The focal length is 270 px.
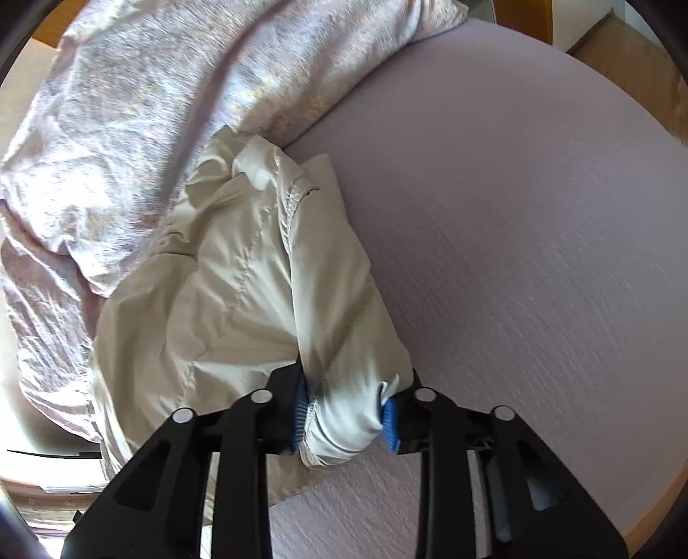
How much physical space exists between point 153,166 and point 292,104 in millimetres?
138

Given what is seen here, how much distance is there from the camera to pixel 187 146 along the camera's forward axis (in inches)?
7.16

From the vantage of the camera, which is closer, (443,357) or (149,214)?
(443,357)

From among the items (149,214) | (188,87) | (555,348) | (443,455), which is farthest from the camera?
(149,214)

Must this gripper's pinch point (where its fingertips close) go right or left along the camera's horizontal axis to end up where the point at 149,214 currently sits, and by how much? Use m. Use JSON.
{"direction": "left", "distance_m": 0.188}

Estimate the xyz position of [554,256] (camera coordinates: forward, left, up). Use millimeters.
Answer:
(78, -84, 9)

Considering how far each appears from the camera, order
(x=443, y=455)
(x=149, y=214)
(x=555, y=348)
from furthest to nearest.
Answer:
(x=149, y=214), (x=555, y=348), (x=443, y=455)

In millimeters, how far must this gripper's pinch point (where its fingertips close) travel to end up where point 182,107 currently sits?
222

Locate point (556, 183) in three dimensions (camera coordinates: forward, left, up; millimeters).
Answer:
(79, -93, 42)

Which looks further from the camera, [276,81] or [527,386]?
[276,81]

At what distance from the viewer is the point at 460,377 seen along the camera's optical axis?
8.9cm

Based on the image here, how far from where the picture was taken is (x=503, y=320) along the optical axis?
0.281 ft

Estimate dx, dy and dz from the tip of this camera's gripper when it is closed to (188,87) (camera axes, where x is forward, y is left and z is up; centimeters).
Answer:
(1.1, 12.2, 19.0)

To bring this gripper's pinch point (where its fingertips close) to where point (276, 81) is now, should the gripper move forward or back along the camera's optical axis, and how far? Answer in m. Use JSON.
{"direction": "forward", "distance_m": 0.026}

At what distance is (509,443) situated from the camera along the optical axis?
5.0cm

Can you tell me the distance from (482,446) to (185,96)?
0.895 ft

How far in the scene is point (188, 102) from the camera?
0.150 meters

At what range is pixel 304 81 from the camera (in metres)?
0.161

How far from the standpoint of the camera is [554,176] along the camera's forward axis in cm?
8.0

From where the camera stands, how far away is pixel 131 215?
193mm

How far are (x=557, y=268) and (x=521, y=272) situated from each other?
0.054 ft

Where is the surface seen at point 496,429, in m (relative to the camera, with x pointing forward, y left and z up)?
(0.056, -0.045, -0.042)

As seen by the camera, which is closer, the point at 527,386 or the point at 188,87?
the point at 527,386

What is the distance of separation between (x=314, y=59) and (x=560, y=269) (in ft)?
0.695

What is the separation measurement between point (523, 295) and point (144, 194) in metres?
0.290

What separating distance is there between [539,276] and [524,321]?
0.019 metres

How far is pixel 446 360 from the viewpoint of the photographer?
0.300ft
